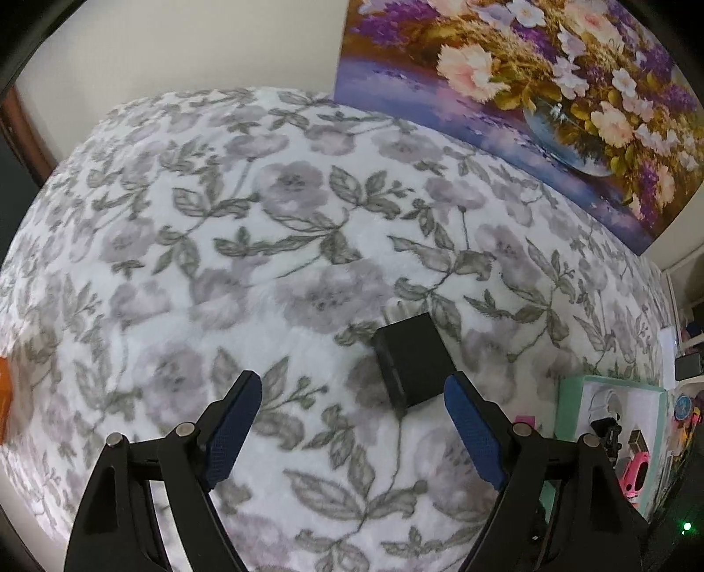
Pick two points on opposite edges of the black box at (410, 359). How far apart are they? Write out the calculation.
Real size ≈ 5.0 cm
Edges: (393, 323), (430, 399)
Apparent size = √((430 − 393)² + (399 − 323)²) = 85 px
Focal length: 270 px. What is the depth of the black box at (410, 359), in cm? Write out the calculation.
Depth = focal length × real size ÷ apparent size = 270 × 5.0 ÷ 85 = 15.9 cm
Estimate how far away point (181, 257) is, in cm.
18.6
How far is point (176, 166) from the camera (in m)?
0.219
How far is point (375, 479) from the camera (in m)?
0.150
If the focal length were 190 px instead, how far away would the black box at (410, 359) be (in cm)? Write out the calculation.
Depth = focal length × real size ÷ apparent size = 190 × 5.0 ÷ 85 = 11.2 cm
